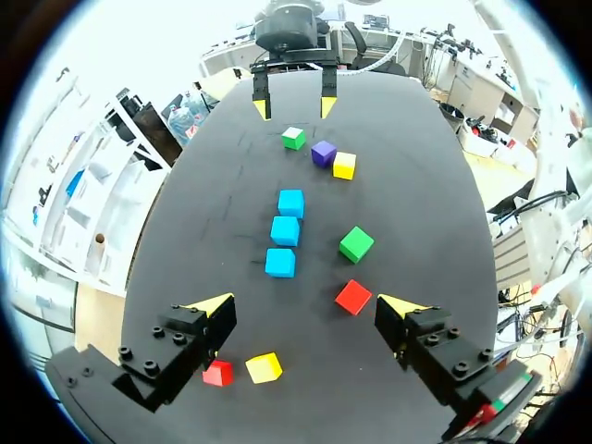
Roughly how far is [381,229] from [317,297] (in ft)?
0.419

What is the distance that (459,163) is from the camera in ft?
0.966

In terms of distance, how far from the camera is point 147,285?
0.868 ft

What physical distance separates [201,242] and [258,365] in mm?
210

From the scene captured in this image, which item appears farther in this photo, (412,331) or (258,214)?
(258,214)

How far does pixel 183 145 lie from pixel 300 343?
2.206 meters

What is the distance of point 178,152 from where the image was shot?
5.497ft

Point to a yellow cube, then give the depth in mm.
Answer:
(264, 367), 174 mm

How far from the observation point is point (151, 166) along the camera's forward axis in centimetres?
130.2

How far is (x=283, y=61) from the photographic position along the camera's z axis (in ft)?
0.679

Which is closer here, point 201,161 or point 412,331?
point 412,331

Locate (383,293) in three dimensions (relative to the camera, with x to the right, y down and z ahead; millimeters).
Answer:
(100, 86, 223)

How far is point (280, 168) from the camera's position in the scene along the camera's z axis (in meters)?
0.332

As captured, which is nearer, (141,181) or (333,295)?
(333,295)

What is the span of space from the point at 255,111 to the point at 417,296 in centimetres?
53.4

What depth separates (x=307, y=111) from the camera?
0.405m

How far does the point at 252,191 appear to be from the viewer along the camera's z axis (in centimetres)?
31.7

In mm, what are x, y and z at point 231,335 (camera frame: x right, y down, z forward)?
(-99, 148, 221)
